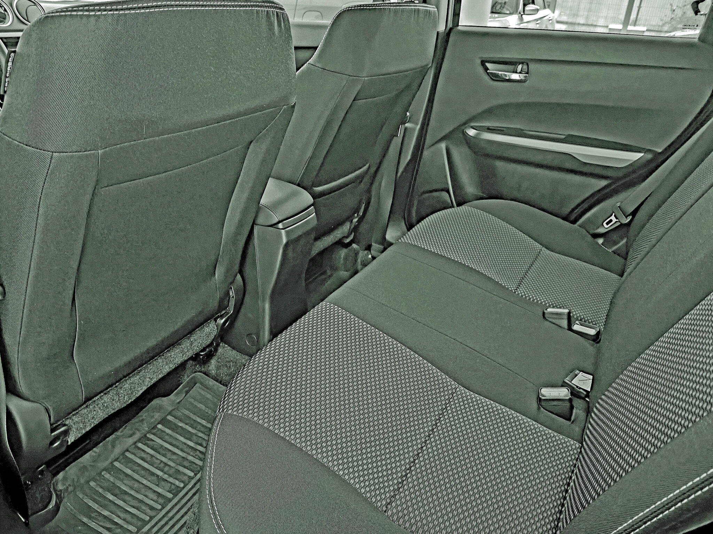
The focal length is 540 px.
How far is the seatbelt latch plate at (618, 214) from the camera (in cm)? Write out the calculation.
Endpoints: (620, 203), (605, 229)
True size ~ 8.4 cm
Size in pixels = sqrt((620 - 605)**2 + (229 - 203)**2) = 30 px
Depth = focal length * true size / size in pixels = 540 * 8.4 / 30 = 151.2 cm
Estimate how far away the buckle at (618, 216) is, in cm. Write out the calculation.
Endpoints: (620, 203), (605, 229)
True size ~ 8.4 cm
Size in pixels = sqrt((620 - 605)**2 + (229 - 203)**2) = 30 px
Depth = focal length * true size / size in pixels = 540 * 8.4 / 30 = 151.2 cm
